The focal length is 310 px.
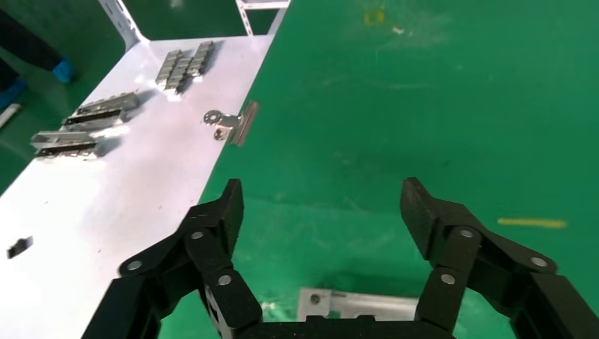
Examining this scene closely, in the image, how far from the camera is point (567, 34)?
419mm

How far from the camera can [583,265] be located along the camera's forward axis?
249 mm

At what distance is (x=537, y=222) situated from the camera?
275 millimetres

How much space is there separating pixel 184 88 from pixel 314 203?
0.53m

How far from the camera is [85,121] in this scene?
0.67 metres

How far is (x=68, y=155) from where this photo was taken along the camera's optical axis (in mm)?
606

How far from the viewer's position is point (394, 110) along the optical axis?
0.38 m

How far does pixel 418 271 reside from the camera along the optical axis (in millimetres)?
267

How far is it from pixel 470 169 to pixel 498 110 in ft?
0.32

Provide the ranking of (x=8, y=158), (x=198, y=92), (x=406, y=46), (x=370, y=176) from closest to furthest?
(x=370, y=176) → (x=406, y=46) → (x=198, y=92) → (x=8, y=158)

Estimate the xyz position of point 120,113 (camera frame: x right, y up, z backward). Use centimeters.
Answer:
(-39.0, 13.0, -66.3)

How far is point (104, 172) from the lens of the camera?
582mm

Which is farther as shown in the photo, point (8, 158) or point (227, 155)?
point (8, 158)

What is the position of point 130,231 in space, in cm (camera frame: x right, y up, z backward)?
(-27.3, -9.3, -49.1)

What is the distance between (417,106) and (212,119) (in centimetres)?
26.6

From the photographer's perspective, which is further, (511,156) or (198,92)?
(198,92)

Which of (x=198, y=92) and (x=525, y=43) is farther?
(x=198, y=92)

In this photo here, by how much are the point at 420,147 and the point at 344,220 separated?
125 mm

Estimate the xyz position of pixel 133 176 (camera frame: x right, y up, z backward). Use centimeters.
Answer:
(-30.5, -0.6, -56.2)

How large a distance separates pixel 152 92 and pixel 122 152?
18.9 centimetres

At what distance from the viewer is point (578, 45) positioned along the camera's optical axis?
0.40 m

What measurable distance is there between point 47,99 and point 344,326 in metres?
2.91

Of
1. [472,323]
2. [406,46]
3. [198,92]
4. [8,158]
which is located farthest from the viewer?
[8,158]
